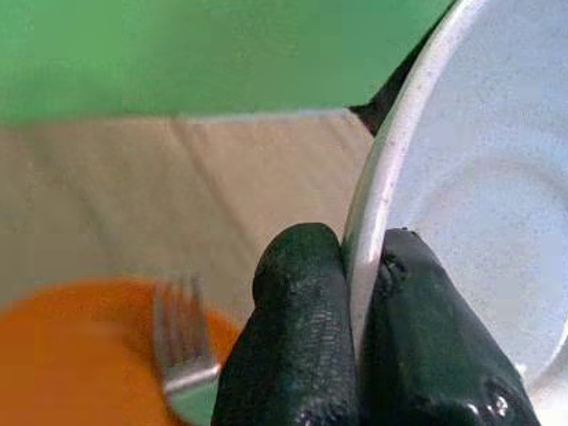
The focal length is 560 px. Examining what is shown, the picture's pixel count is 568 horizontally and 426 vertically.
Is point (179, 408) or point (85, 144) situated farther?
point (85, 144)

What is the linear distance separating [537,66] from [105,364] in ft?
0.67

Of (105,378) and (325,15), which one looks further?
(325,15)

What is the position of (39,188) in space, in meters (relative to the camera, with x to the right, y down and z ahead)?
(-0.124, -0.012, 0.290)

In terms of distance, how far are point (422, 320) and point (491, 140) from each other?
76 mm

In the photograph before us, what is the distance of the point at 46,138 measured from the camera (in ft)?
0.99

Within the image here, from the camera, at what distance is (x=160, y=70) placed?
1.037ft

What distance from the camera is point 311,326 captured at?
0.07 meters

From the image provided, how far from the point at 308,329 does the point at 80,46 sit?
0.24 meters

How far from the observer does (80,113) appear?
307 mm

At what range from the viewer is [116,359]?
9.71 inches

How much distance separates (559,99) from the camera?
0.430 feet

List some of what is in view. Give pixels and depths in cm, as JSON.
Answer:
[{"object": "fork", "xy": [187, 342], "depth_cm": 26.2}, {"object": "bowl", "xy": [545, 227], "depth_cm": 14.3}]

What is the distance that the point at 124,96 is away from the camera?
316mm

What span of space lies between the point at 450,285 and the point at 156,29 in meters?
0.25

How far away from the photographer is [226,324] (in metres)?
0.29

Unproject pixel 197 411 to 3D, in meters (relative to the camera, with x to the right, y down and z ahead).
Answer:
(-0.038, 0.087, 0.248)

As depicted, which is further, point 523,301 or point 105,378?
point 105,378
